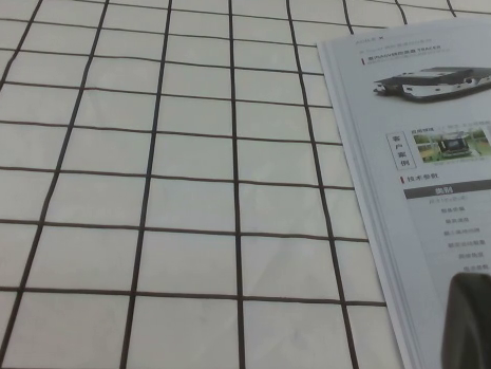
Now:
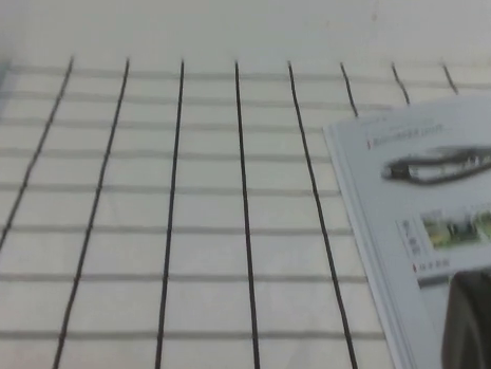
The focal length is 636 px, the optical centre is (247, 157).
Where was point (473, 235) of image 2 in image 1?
[464, 151]
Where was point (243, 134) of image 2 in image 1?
[234, 45]
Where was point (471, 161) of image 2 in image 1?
[467, 81]
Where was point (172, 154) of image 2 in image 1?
[160, 59]
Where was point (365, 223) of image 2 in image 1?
[355, 136]
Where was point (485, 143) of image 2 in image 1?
[482, 65]
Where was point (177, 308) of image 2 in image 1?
[160, 205]
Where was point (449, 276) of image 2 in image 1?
[436, 189]
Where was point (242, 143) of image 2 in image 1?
[232, 53]
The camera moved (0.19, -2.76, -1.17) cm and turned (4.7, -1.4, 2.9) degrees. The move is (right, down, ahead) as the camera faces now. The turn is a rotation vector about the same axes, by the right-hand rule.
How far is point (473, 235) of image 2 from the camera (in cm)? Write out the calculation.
Match in image 1: (464, 151)
Lens distortion: small
Corrected for the turn = (464, 151) rotated by (-4.7, 1.4, -2.9) degrees = (483, 192)
Disparity in y = 192 - 235 = -43 px
Pixels from centre = 192 - 157 = 35 px
Depth = (focal length · move down - pixels from centre · move ahead) / disparity = (636 · (-2.76) - 35 · (-1.17)) / (-43) = (-1755.36 - (-40.95)) / (-43) = -1714.41 / (-43) = 39.9 cm
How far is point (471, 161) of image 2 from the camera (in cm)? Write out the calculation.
Match in image 1: (467, 81)
Lens distortion: small
Corrected for the turn = (467, 81) rotated by (-4.7, 1.4, -2.9) degrees = (480, 122)
Disparity in y = 122 - 161 = -39 px
Pixels from centre = 122 - 157 = -35 px
Depth = (focal length · move down - pixels from centre · move ahead) / disparity = (636 · (-2.76) - (-35) · (-1.17)) / (-39) = (-1755.36 - 40.95) / (-39) = -1796.31 / (-39) = 46.1 cm
